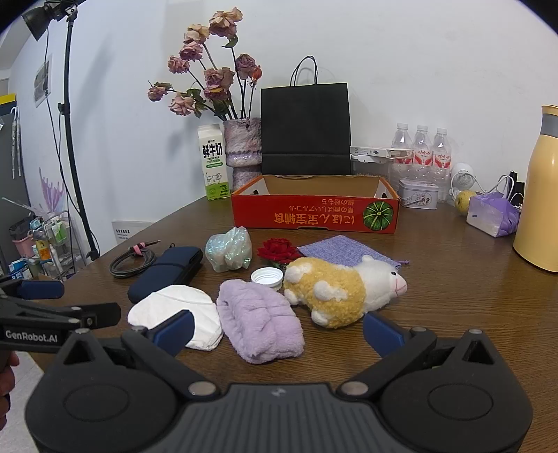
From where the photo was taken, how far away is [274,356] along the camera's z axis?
209 millimetres

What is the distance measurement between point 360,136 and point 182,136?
2.182 feet

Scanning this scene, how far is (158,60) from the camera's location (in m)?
0.772

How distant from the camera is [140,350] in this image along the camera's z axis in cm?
6.9

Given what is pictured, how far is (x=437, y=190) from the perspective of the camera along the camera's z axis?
1.924ft

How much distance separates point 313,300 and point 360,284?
1.89 inches

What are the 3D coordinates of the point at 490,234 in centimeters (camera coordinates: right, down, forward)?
(47.6, -3.9, 44.1)

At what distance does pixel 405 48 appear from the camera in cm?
52.8

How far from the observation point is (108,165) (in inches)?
43.14

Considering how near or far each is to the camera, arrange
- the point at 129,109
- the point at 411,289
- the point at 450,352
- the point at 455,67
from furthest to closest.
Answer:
the point at 129,109 > the point at 455,67 > the point at 411,289 > the point at 450,352

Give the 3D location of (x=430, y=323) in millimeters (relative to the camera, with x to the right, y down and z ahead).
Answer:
(169, 80, 247)

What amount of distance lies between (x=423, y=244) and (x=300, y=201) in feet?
0.811

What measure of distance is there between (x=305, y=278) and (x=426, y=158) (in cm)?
61.0

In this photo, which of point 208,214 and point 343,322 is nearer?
point 343,322

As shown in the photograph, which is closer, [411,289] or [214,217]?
[411,289]

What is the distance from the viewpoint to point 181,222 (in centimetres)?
61.3

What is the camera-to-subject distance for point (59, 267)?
1.321 metres
